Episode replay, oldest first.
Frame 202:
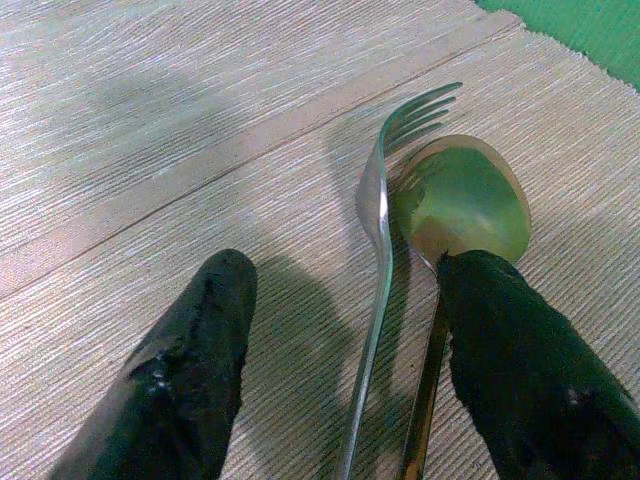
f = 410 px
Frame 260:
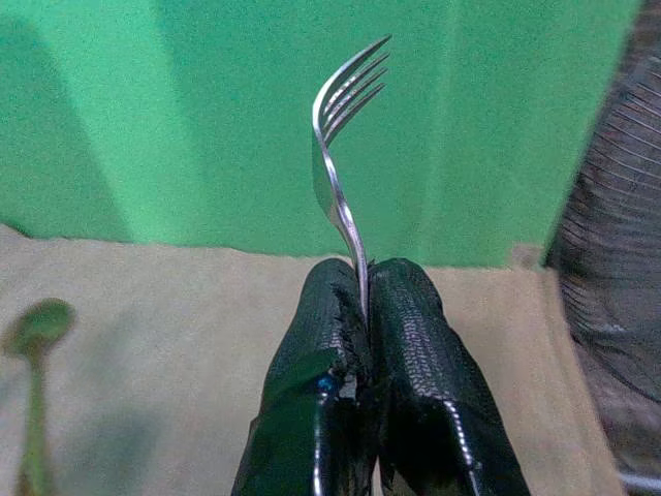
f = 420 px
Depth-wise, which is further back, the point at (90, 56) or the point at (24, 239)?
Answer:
point at (24, 239)
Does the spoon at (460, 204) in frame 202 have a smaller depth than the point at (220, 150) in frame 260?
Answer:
yep
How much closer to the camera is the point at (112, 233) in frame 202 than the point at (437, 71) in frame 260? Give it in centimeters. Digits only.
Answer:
10.5
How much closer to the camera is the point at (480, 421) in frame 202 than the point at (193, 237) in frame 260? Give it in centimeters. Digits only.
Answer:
24.9
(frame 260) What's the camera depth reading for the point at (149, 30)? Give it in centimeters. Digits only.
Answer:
23.5
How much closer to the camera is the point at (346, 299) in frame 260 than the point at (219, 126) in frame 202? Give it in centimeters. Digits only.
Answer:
7.2
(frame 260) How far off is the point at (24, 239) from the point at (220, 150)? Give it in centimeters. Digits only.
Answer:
22.8
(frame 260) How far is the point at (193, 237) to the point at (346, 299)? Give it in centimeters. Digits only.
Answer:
27.8
